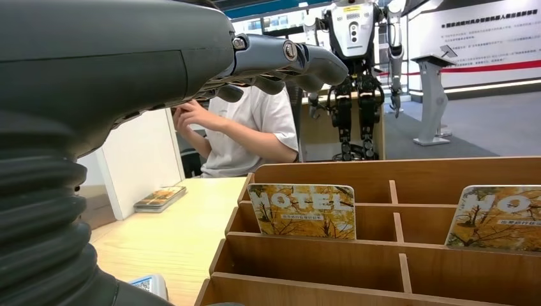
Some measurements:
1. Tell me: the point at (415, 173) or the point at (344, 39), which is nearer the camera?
point at (415, 173)
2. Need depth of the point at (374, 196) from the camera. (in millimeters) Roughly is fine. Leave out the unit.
181
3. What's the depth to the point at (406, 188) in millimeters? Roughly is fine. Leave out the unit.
173
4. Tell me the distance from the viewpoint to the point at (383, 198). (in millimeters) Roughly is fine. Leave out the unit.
179
